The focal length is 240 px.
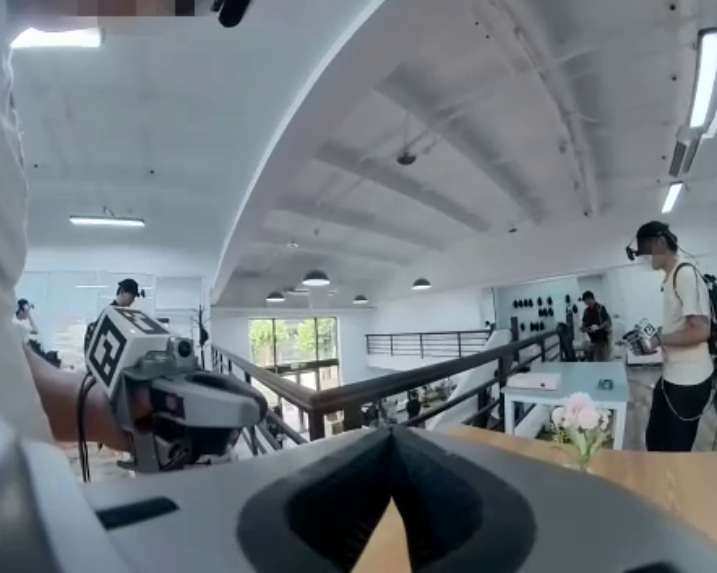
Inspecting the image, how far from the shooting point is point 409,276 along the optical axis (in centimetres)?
747.4

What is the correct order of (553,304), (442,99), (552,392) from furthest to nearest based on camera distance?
(553,304), (442,99), (552,392)

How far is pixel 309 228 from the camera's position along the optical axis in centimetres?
559.0

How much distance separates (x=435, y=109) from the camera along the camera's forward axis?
98.03 inches

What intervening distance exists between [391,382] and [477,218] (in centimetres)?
581.8

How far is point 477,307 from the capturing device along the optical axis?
629.3 centimetres

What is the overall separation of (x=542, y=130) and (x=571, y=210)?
3.081 meters

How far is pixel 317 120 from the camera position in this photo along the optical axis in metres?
1.040

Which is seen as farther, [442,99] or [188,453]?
[442,99]

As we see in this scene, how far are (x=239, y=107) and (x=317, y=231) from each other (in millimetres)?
3300

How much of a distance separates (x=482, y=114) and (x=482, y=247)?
4.438 meters

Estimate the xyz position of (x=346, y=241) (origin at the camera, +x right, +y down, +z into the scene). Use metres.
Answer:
(-0.328, -1.190, 6.405)

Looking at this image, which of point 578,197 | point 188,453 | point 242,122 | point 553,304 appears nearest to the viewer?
point 188,453

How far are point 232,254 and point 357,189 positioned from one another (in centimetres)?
257.4

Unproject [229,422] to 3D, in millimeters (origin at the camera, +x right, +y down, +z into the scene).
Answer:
(-113, 113, 182)

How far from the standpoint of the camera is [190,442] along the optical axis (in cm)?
19.3

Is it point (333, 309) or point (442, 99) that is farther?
point (333, 309)

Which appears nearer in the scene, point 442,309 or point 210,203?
point 210,203

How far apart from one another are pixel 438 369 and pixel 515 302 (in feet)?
21.059

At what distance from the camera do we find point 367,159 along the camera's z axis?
142.57 inches

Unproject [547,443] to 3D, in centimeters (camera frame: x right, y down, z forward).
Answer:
(68.4, 57.8, 62.9)

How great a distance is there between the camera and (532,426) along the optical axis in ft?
5.934

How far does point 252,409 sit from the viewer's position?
191 mm
